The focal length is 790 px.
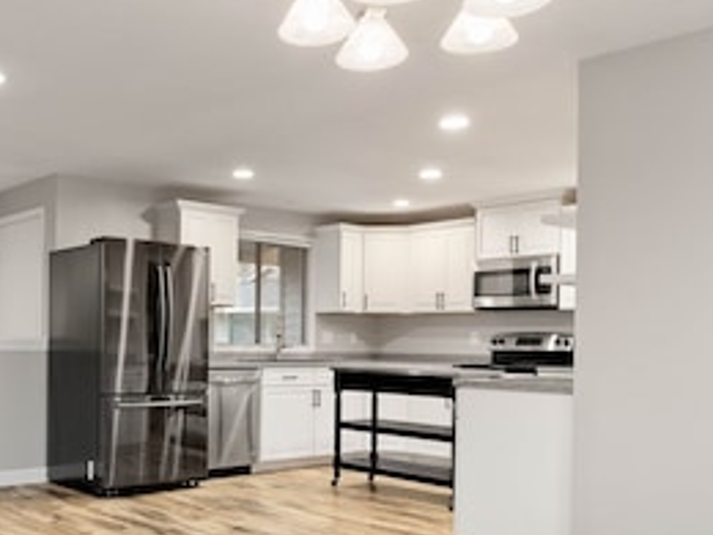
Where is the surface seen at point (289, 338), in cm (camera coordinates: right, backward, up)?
(-71, -788, -72)

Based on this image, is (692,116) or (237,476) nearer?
(692,116)

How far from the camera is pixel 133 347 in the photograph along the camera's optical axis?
215 inches

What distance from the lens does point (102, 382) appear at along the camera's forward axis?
533cm

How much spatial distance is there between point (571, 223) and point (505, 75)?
1.21 meters

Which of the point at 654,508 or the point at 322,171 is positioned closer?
the point at 654,508

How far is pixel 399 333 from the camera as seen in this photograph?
851cm

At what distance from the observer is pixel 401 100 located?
440cm

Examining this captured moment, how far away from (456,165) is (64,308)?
305 centimetres

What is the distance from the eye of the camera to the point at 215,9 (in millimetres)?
3097

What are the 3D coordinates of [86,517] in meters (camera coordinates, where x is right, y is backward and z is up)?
(-1.67, -4.58, -1.55)

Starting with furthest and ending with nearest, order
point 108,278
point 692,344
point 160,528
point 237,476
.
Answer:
point 237,476, point 108,278, point 160,528, point 692,344

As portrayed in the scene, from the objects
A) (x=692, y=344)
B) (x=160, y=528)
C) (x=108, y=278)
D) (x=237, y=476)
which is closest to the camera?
(x=692, y=344)

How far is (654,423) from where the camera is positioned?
353 centimetres

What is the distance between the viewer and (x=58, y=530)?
165 inches

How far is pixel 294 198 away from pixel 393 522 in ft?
10.8

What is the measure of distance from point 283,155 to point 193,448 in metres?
2.25

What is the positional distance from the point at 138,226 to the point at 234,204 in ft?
3.53

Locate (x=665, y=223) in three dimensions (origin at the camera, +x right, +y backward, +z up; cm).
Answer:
(120, -359, 15)

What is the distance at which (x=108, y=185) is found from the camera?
245 inches

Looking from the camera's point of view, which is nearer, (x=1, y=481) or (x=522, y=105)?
(x=522, y=105)

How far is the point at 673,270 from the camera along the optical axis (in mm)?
3557

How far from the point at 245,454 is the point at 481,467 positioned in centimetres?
288
